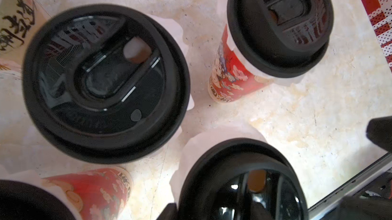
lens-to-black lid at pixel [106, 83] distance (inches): 3.3
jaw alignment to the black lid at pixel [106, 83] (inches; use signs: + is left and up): [+2.2, +2.6]
